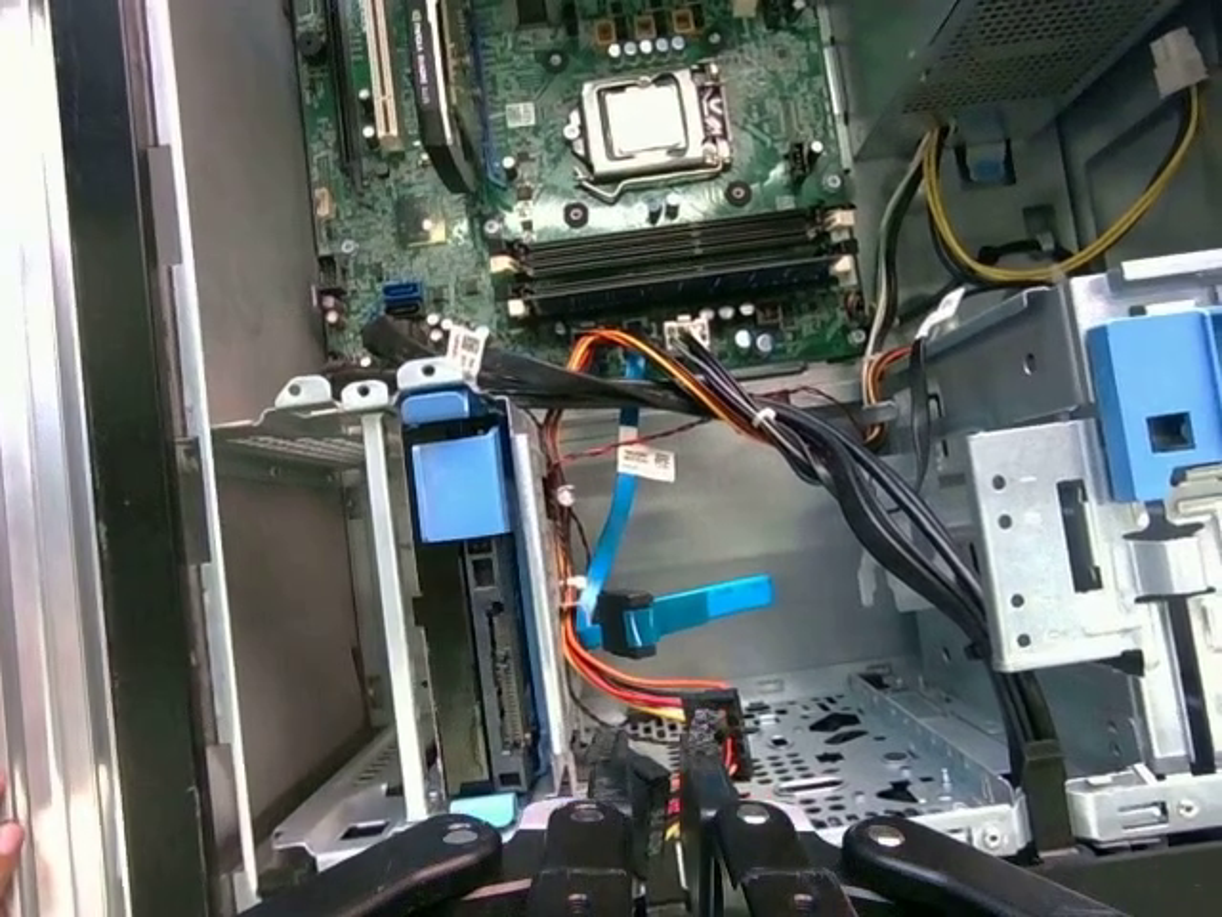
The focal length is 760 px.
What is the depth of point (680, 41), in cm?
34.3
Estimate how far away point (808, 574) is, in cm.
35.2
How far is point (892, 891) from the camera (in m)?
0.101
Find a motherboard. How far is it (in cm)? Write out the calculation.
Location: (541, 170)
Edge pixels: (312, 185), (846, 185)
Size in pixels = 846 - 312 = 534 px
Actual size ≈ 24.5 cm
Depth = focal length × actual size / size in pixels = 760 × 24.5 / 534 = 34.9 cm
